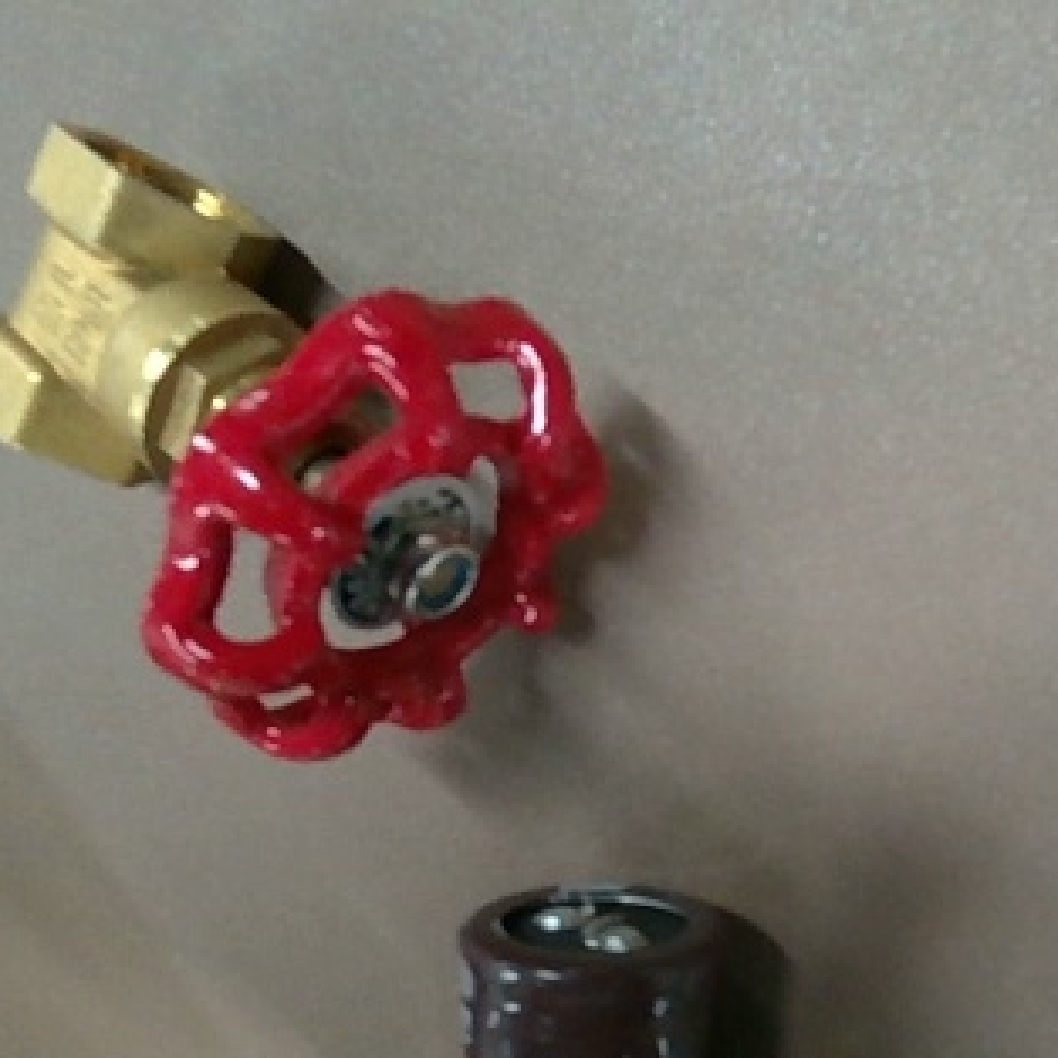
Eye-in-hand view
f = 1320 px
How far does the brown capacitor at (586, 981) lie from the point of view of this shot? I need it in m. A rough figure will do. 0.14
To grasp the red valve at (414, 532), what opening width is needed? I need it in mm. 46
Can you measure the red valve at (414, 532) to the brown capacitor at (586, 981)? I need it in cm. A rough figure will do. 5
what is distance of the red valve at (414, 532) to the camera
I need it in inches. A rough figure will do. 5
